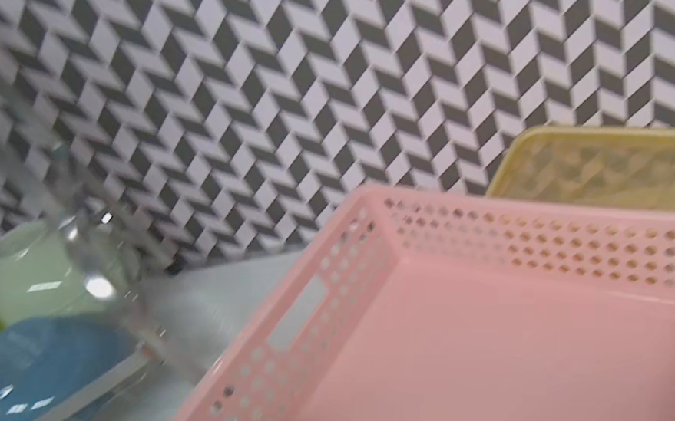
whether the surface at (491, 61) is farther from the viewer than the surface at (261, 97)
(a) Yes
(b) No
(b) No
What distance separates the surface at (389, 337) from the camera?
(a) 72.1 cm
(b) 43.8 cm
(c) 26.6 cm
(d) 118.6 cm
(b) 43.8 cm
Would the surface at (96, 402) be farther from the viewpoint than the surface at (236, 416)?
(a) Yes
(b) No
(a) Yes
